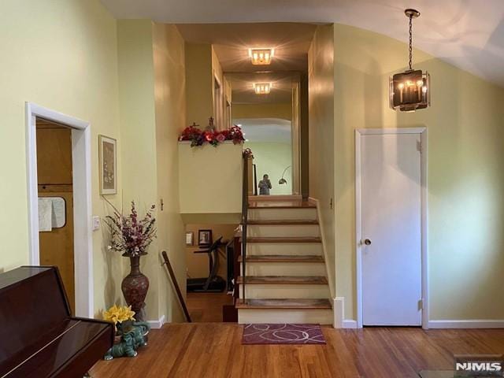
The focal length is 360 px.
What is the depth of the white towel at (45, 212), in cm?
311.5
